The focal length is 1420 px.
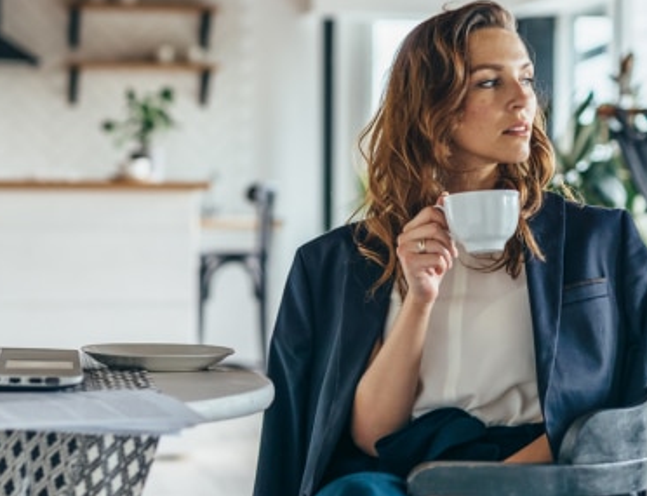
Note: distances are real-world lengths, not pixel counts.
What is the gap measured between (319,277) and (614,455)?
512 mm

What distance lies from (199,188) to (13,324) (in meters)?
0.90

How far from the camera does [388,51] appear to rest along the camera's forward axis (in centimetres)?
827

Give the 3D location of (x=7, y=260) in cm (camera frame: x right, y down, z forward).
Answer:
(-123, 5, 549)

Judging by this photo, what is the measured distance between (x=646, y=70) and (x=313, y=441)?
3.76 meters

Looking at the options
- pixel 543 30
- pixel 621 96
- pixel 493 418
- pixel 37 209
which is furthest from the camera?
pixel 543 30

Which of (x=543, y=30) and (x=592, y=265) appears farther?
(x=543, y=30)

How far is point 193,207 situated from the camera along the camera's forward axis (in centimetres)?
563

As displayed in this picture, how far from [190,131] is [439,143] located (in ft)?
20.2

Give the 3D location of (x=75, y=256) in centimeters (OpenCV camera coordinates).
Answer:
(-98, 3, 554)

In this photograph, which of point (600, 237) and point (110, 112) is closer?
point (600, 237)

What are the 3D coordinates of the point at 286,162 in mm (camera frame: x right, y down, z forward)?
(-215, -490, 8126)

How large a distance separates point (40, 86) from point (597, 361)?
6.40 meters

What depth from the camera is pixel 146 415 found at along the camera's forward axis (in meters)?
1.49

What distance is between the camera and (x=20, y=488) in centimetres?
149

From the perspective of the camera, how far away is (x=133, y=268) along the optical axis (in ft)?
18.2

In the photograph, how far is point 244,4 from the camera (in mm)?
8057

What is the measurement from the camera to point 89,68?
307 inches

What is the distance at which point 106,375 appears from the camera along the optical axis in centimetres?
178

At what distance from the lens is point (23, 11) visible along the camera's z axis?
783 cm

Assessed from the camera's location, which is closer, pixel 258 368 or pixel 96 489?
pixel 96 489

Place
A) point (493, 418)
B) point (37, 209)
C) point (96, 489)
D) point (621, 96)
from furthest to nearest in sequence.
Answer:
point (37, 209), point (621, 96), point (493, 418), point (96, 489)

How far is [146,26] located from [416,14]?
153 centimetres
